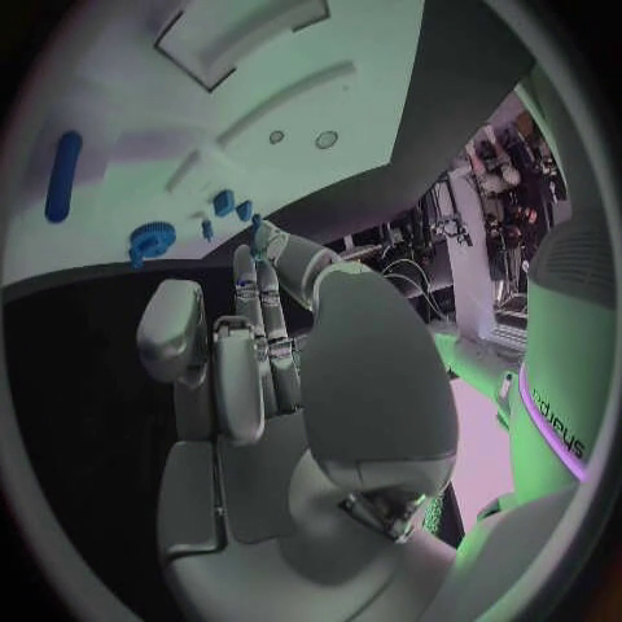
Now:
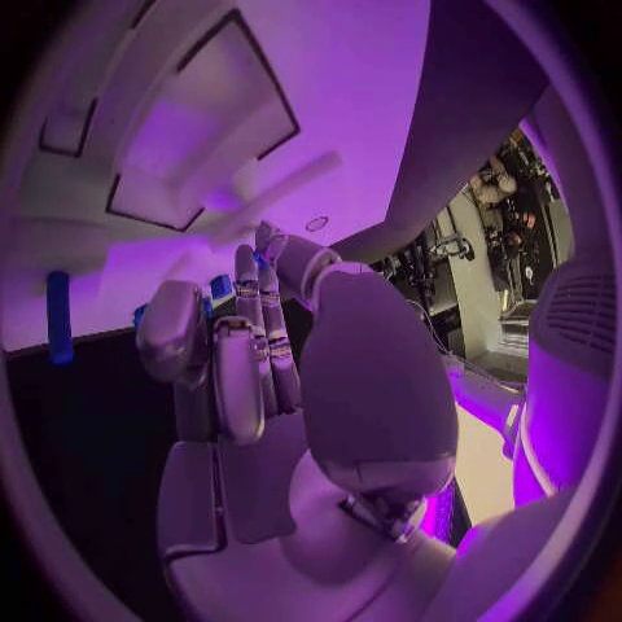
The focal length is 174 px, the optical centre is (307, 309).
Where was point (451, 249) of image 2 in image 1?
[450, 230]
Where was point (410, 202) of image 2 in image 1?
[414, 148]
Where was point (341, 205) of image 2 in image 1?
[351, 126]
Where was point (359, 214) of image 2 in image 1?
[366, 145]
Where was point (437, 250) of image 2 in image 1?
[436, 229]
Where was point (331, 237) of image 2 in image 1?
[337, 169]
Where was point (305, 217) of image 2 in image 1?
[316, 129]
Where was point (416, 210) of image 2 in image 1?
[420, 161]
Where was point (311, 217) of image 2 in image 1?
[322, 131]
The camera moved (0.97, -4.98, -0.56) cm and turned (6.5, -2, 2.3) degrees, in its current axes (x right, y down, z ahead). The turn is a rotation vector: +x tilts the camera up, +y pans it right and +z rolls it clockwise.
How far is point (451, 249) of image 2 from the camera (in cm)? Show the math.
Match in image 1: (450, 230)
Lens distortion: too large to triangulate
Depth ~ 116.8 cm
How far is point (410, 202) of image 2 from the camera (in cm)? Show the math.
Match in image 1: (414, 148)
Lens distortion: too large to triangulate
Depth ~ 19.9 cm
